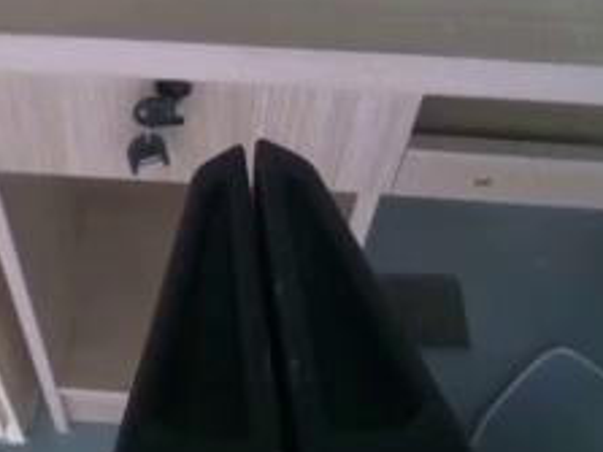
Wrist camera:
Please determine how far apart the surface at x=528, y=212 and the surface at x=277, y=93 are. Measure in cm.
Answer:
Around 85.1 centimetres, point to point.
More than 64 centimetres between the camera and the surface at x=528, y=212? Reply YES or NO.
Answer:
YES
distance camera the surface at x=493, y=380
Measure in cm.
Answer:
About 113.3 centimetres.
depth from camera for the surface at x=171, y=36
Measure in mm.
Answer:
About 445 millimetres from the camera.
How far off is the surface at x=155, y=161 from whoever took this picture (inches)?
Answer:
It's 19.9 inches away.
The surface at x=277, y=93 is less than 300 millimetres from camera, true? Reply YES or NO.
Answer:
NO
